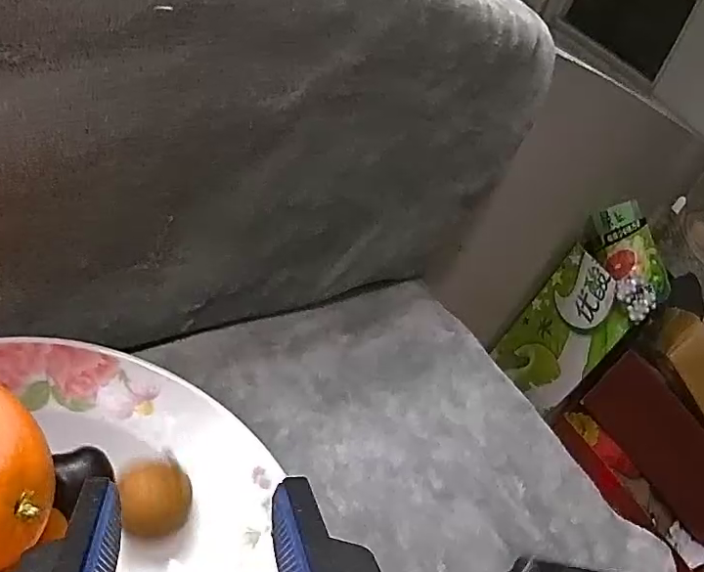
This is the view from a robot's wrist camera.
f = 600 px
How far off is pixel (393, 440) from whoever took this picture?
about 29.1 cm
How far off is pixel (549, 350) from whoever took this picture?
about 73.0 cm
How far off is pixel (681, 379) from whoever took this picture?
about 65.1 cm
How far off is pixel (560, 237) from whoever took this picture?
about 65.2 cm
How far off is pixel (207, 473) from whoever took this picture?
about 20.6 cm
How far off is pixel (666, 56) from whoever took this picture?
about 153.3 cm
